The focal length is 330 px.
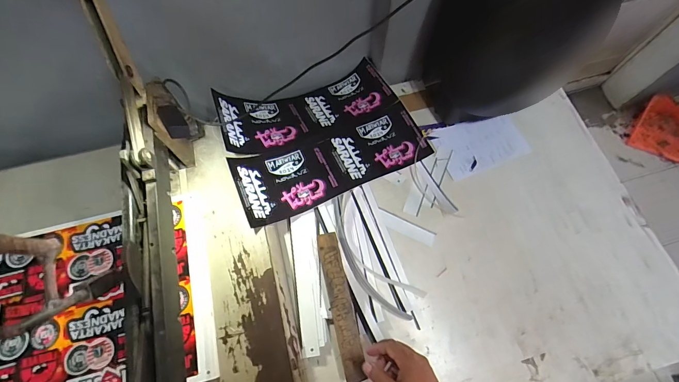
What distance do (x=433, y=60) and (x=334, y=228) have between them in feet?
1.42

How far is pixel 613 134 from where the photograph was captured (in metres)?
1.61

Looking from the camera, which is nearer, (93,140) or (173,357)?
(173,357)

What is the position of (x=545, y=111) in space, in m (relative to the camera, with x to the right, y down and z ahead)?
(0.467, -0.181, 0.758)

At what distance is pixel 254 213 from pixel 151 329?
9.76 inches

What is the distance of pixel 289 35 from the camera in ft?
2.49

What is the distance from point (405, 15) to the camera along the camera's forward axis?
2.110 ft

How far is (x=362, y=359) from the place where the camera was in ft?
1.81

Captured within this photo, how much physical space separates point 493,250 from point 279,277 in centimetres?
41.5

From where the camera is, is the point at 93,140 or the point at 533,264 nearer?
the point at 533,264

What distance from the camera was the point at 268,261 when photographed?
0.60 metres

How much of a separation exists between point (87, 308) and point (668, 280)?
105.9cm

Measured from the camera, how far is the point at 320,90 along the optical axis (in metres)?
0.82

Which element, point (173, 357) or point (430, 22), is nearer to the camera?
point (173, 357)

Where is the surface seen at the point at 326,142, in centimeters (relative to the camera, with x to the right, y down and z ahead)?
(-2.8, -10.6, 72.6)

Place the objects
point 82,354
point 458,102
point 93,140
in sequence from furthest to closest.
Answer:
point 93,140 > point 458,102 > point 82,354

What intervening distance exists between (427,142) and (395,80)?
177 mm

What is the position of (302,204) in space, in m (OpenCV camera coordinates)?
(-0.074, 0.026, 0.672)

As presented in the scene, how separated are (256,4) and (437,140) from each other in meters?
0.50

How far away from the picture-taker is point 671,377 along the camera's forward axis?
1279 millimetres

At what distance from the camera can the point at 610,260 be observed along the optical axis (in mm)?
654

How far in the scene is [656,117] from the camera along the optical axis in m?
1.56

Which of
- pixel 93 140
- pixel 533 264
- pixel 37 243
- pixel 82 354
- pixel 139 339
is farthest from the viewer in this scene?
pixel 93 140
